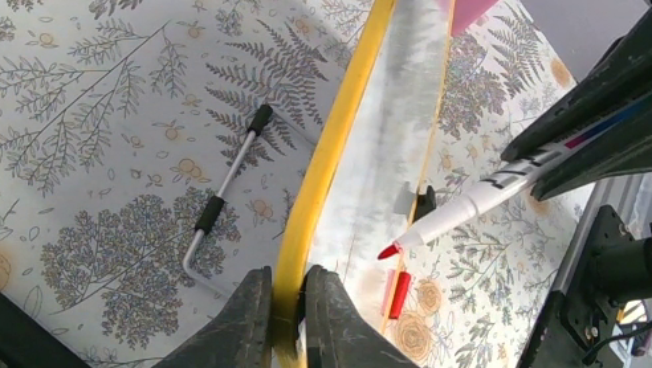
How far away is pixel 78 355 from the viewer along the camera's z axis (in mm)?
305

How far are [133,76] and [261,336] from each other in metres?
0.329

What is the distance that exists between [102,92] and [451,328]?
1.092 feet

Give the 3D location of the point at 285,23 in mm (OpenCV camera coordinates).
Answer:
(-35, -136, 489)

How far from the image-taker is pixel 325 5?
0.526 metres

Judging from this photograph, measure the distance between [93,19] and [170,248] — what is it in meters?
0.164

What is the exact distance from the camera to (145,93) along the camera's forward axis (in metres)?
0.385

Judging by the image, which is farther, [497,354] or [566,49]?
[566,49]

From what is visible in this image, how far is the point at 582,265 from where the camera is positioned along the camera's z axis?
24.48 inches

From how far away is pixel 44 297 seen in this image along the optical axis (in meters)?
0.305

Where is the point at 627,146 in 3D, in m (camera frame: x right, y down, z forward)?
(0.092, -0.011, 0.177)

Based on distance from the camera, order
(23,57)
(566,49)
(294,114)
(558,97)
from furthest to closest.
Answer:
(566,49)
(558,97)
(294,114)
(23,57)

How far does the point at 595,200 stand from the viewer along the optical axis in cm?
70.6

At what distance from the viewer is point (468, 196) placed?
18.9 centimetres

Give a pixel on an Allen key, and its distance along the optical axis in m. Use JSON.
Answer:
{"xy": [210, 216], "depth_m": 0.378}

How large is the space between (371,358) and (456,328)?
16.93 inches

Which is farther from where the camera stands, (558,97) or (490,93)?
(558,97)

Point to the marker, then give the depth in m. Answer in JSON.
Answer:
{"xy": [461, 212], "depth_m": 0.188}

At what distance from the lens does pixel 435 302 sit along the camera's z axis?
0.483m
